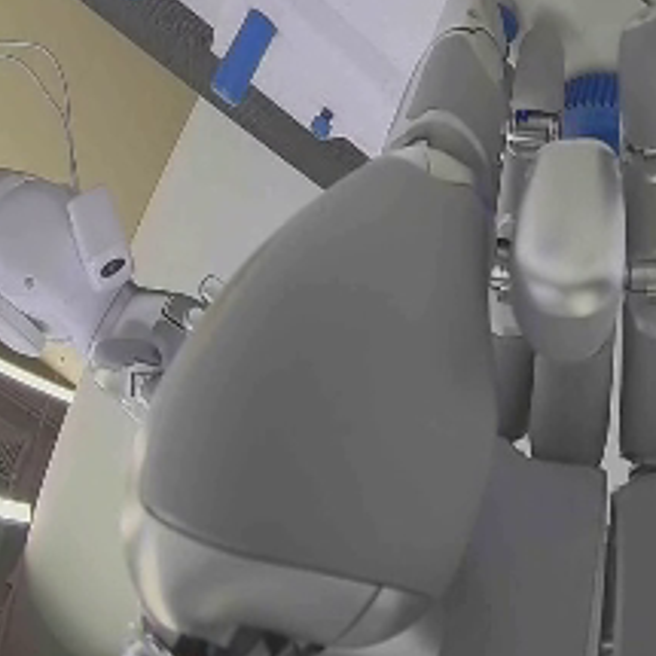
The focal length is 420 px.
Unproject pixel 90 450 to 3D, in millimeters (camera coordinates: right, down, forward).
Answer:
(-736, 337, 1216)

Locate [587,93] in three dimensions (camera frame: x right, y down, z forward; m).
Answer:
(0.073, -0.050, 0.093)

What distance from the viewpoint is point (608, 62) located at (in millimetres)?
86

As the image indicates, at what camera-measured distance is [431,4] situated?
110 millimetres

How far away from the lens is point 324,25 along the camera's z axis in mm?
151

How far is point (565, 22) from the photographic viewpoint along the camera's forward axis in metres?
0.08

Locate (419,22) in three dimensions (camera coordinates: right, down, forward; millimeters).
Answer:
(30, -83, 122)

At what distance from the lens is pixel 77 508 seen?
4.106 feet

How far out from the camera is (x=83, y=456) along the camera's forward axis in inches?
48.30

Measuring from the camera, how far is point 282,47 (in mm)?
188

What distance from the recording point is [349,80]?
0.18m

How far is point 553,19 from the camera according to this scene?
0.281 ft
